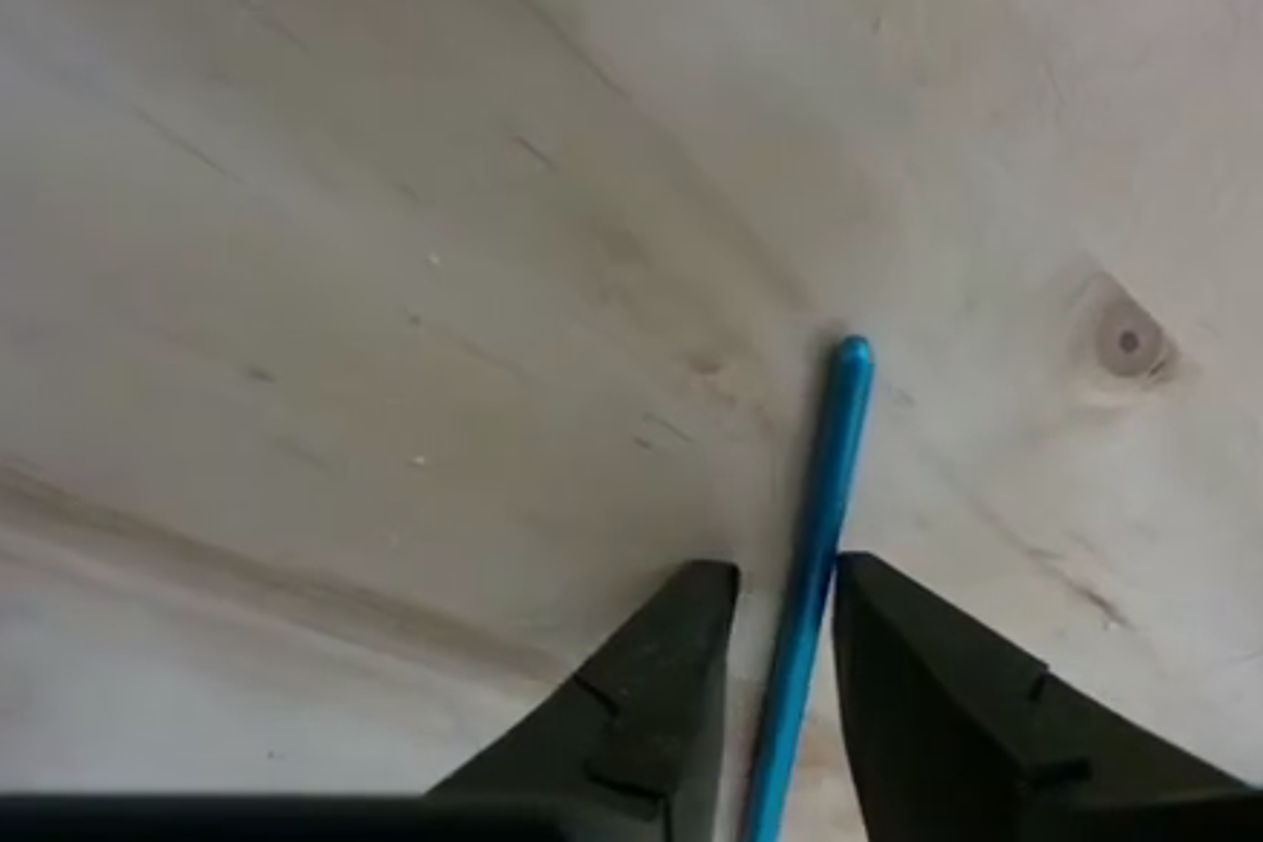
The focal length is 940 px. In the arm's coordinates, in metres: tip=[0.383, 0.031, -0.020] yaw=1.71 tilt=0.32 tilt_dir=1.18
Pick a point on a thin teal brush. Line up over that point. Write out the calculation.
Thin teal brush: pixel (820, 491)
Going straight down, the gripper lands at: (771, 581)
Offset right in the image ≈ 0.006 m
Offset up in the image ≈ 0.011 m
Image right, in the arm's axes = (cos(yaw), sin(yaw)) = (cos(1.71), sin(1.71)) = (-0.139, 0.990)
Image up, in the arm's axes = (-sin(yaw), cos(yaw)) = (-0.990, -0.139)
Move = offset right × image right + offset up × image up = 0.006 × (-0.139, 0.990) + 0.011 × (-0.990, -0.139) = (-0.012, 0.004) m
New position = tip + move = (0.383, 0.031) + (-0.012, 0.004) = (0.371, 0.035) m
Distance to move = √((-0.012)² + 0.004²) = 0.013 m
Already lined up (within 0.02 m)? 0.013 < 0.02, so yes
